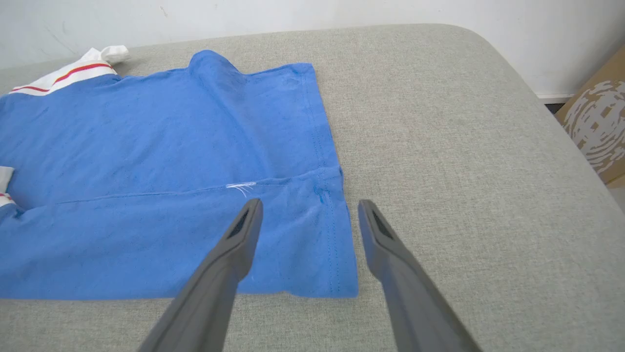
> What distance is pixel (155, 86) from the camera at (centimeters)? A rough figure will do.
That's 29 centimeters.
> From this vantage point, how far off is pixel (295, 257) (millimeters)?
Roughly 178 millimeters from the viewpoint.
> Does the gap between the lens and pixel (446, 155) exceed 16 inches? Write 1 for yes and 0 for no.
0
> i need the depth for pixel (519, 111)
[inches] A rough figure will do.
Approximately 10 inches.
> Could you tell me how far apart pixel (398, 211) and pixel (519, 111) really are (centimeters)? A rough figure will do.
approx 21 centimeters
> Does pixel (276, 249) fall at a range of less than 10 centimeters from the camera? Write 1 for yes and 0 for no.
0
